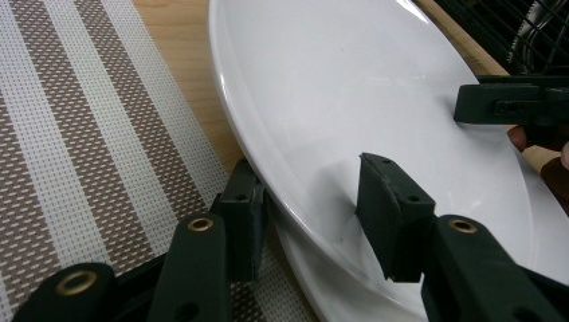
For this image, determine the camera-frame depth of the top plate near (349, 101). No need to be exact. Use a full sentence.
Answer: The camera sees the top plate near (349, 101) at a depth of 6 inches.
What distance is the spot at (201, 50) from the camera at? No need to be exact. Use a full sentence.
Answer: Along the camera's viewing axis, the spot at (201, 50) is 6 inches out.
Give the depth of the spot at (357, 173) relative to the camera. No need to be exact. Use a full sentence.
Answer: The distance from the camera to the spot at (357, 173) is 5 inches.
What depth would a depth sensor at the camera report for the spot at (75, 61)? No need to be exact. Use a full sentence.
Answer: From where the picture was taken, the spot at (75, 61) is about 5 inches away.
